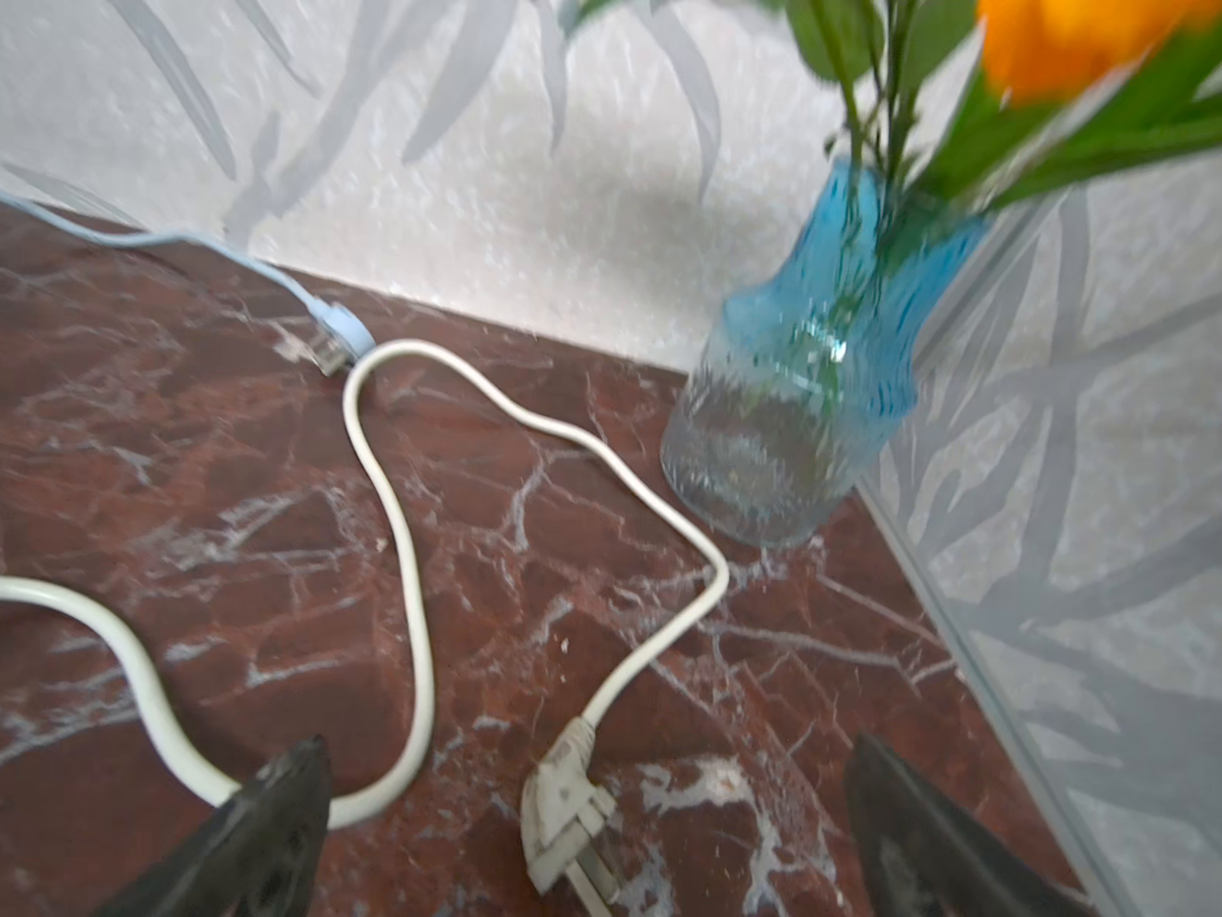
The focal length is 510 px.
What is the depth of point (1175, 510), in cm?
30.8
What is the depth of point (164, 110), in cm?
38.2
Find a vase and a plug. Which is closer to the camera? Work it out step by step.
Vase: pixel (796, 399), depth ≈ 28.1 cm
Plug: pixel (567, 807), depth ≈ 17.6 cm
Depths: 17.6 < 28.1
Closer to the camera: plug
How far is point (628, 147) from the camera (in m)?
0.408
